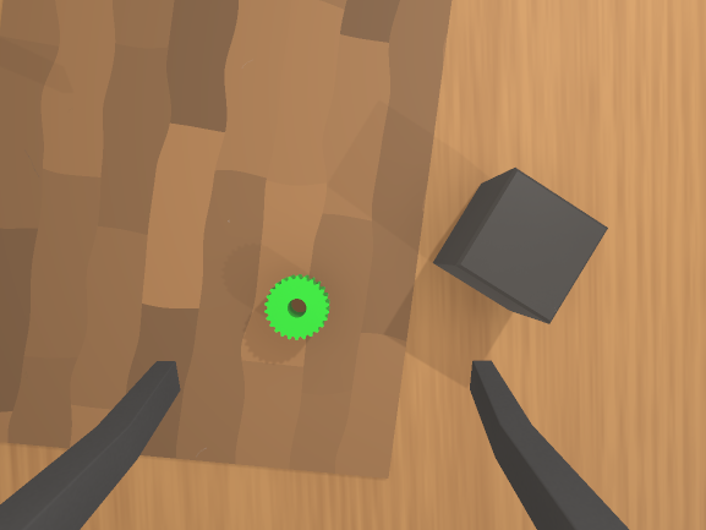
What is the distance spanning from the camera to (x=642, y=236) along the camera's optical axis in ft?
0.876

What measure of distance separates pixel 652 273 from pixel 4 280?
37.0cm

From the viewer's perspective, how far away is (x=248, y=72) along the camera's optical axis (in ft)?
0.834

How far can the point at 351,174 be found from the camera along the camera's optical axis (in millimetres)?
258

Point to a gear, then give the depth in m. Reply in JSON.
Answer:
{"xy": [293, 317], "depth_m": 0.238}

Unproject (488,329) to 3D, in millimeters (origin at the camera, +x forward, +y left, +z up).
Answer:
(265, -80, -38)

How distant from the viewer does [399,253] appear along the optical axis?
0.852ft

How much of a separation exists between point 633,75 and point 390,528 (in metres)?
0.303

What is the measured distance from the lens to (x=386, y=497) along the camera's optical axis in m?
0.266

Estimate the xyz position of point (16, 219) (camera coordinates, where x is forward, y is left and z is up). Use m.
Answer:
(0.252, 0.181, 0.024)

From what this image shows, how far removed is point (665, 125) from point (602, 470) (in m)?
0.211

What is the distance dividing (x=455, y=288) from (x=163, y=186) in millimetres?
174

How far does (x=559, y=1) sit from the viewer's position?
0.261 m

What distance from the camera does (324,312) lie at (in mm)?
238

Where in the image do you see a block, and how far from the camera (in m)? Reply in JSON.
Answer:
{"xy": [520, 245], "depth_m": 0.210}

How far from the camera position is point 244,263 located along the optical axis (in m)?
0.257
